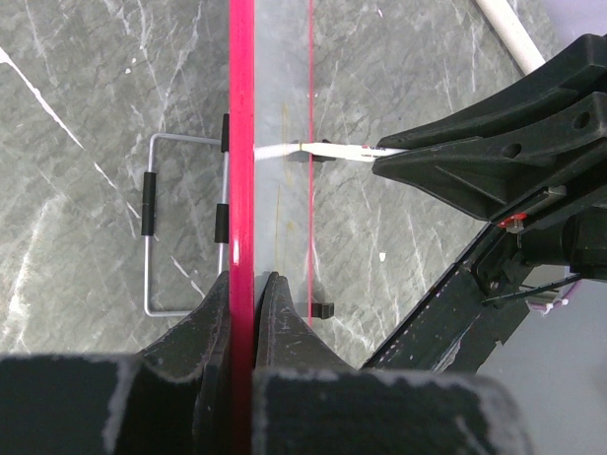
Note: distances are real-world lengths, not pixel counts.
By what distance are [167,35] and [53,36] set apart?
8.9cm

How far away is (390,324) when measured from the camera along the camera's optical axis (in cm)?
46.8

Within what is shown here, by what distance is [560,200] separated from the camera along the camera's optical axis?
9.54 inches

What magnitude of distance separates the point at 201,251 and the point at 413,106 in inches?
11.43

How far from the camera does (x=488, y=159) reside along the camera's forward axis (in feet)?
0.765

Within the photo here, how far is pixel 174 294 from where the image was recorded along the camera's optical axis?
0.356 meters

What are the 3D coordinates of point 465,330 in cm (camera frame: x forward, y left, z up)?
(51.7, -19.1, -12.2)

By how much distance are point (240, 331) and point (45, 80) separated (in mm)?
316

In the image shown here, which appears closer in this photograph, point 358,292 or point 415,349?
point 358,292

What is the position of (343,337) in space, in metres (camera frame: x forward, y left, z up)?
(0.439, -0.040, -0.113)

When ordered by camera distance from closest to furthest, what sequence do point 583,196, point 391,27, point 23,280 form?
point 583,196 < point 23,280 < point 391,27

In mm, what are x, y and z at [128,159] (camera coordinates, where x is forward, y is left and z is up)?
(341, 144, 56)

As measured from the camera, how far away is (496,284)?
534 millimetres

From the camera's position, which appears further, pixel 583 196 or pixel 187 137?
pixel 187 137

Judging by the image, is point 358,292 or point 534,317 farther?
point 534,317

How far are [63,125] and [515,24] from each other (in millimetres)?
522

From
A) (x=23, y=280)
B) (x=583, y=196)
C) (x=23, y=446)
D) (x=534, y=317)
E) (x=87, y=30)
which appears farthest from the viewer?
(x=534, y=317)

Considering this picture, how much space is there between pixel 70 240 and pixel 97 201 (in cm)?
3.7

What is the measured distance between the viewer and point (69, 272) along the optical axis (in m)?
0.317

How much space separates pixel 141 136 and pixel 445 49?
14.64 inches

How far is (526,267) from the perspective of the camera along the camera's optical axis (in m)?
0.558

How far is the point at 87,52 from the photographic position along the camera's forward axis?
1.071ft

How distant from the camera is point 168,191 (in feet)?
1.168
